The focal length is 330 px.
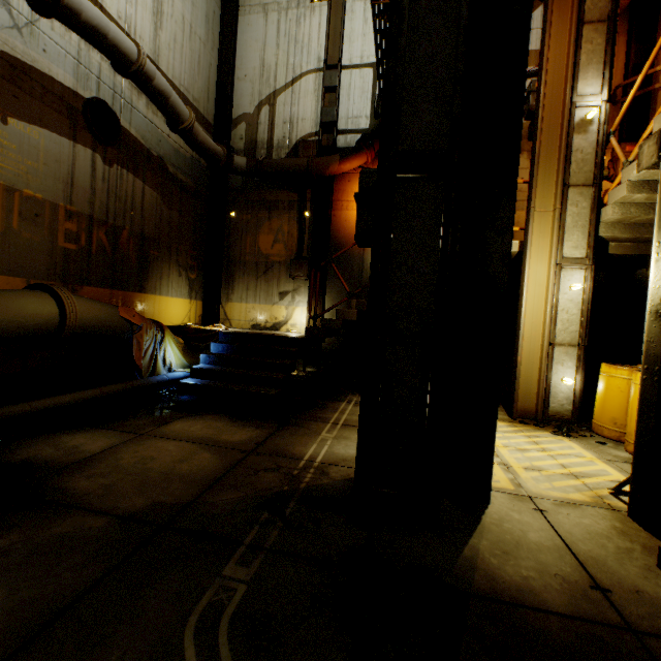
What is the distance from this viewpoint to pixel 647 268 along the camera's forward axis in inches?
296

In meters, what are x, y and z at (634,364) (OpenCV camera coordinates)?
(7.20, 0.79, 7.82)

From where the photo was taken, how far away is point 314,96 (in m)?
9.85

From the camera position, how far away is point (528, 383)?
636 cm

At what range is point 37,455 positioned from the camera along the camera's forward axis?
11.2 ft

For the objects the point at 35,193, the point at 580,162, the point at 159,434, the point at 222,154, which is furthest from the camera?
the point at 222,154

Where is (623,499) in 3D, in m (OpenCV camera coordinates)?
(3.01, 1.74, 3.40)

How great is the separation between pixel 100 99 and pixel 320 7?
7.36m

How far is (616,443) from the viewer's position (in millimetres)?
5250

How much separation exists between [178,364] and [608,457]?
7.84 metres

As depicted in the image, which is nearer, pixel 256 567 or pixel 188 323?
pixel 256 567

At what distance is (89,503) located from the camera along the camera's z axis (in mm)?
2670

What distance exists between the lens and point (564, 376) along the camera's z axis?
6.29m

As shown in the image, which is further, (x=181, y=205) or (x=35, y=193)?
(x=181, y=205)

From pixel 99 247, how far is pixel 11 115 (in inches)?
91.5

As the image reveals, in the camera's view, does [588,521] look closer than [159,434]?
Yes

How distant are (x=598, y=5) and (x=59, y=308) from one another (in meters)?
10.6

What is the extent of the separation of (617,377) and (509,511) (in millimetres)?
3850

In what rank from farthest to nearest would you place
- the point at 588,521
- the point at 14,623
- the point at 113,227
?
1. the point at 113,227
2. the point at 588,521
3. the point at 14,623

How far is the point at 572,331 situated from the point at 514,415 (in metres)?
1.94

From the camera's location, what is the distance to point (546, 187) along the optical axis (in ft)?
20.5

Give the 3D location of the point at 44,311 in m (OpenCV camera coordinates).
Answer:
(-3.99, -0.27, 4.62)

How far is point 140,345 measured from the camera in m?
6.30
